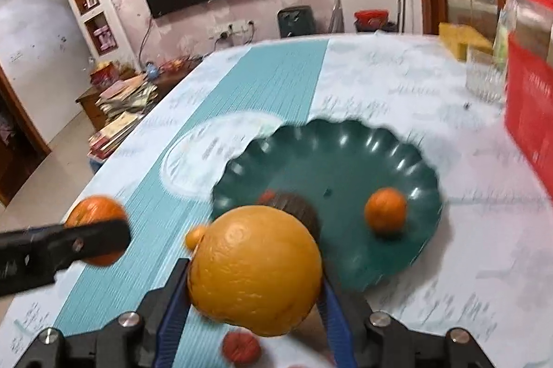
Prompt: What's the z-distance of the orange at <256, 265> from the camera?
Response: The orange at <256, 265> sits about 9.4 cm away.

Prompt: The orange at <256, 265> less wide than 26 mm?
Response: no

